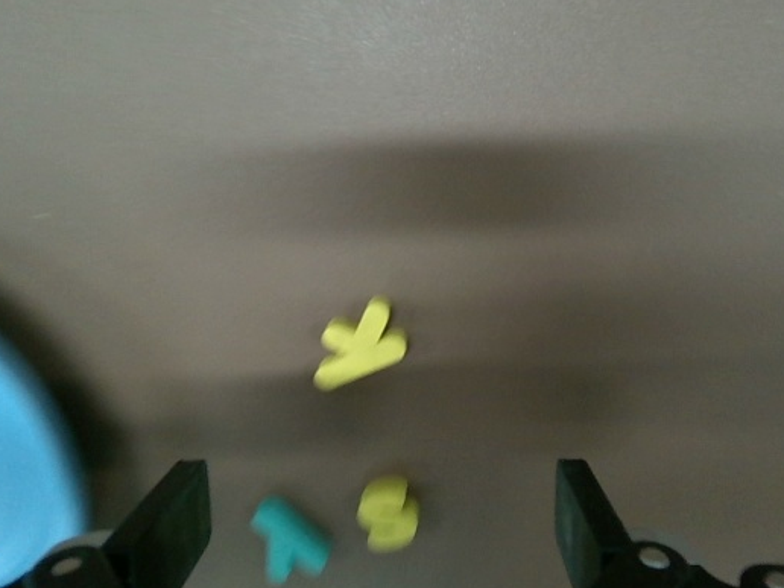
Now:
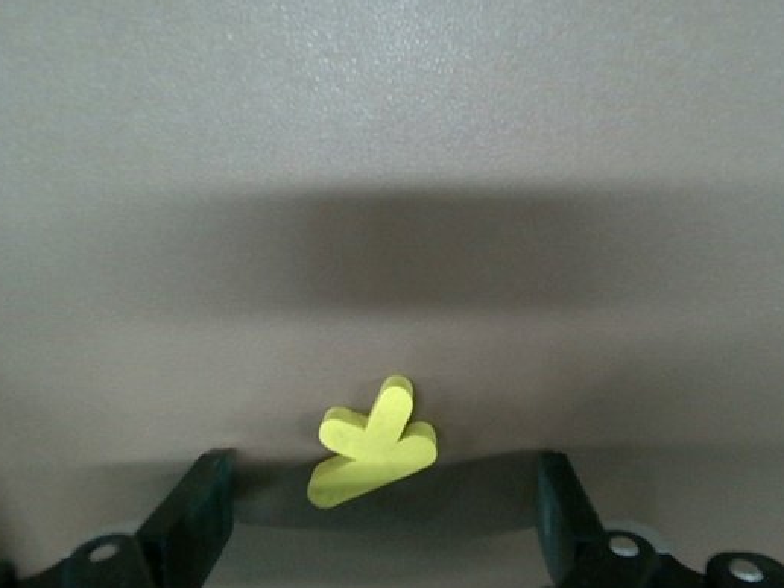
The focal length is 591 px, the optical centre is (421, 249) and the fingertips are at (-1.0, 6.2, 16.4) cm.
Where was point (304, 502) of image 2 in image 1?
[311, 385]
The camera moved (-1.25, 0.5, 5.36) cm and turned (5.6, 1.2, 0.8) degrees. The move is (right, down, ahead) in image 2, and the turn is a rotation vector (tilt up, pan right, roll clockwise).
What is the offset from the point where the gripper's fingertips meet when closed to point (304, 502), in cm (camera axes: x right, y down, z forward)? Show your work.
Same point in image 1: (311, 385)
Lens distortion: small
Without the rotation = (311, 385) rotated by (-5.6, -1.2, -0.8) degrees = (297, 450)
Disparity in y = 450 − 502 = -52 px
Pixels from centre = 450 − 249 = 201 px
Depth = (focal length × move down − pixels from centre × move ahead) ÷ disparity = (591 × 0.5 − 201 × 5.36) ÷ (-52) = (295.5 − 1077.36) ÷ (-52) = -781.86 ÷ (-52) = 15.0 cm
Right of the camera = (x − centre x) × depth ÷ focal length = (304 − 421) × 15.0 ÷ 591 = -3.0 cm
Down from the camera = (y − centre y) × depth ÷ focal length = (502 − 249) × 15.0 ÷ 591 = 6.4 cm
From the fingertips = (right, down, depth) − fingertips = (-3.0, 6.4, 15.0) − (-1.0, 6.2, 16.4) = (-2.0, 0.2, -1.4) cm
Between the fingers? yes
